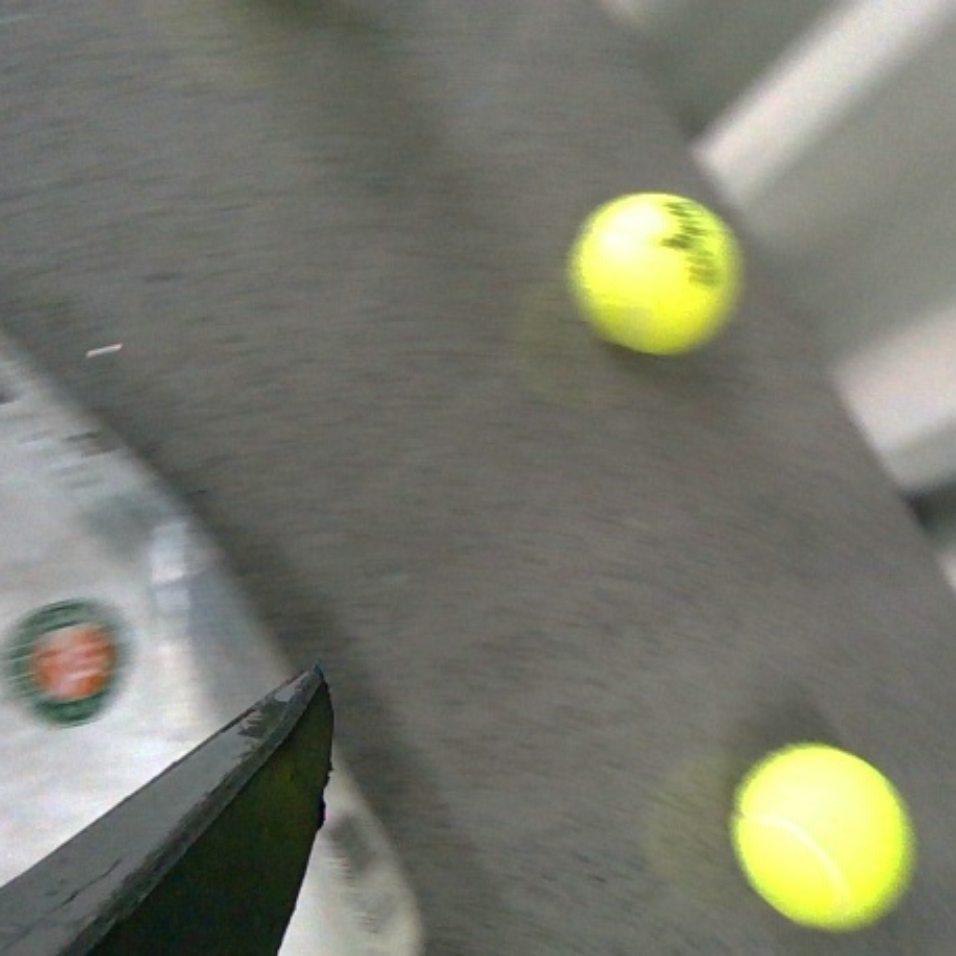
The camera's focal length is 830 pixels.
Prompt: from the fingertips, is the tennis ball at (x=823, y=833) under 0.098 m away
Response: no

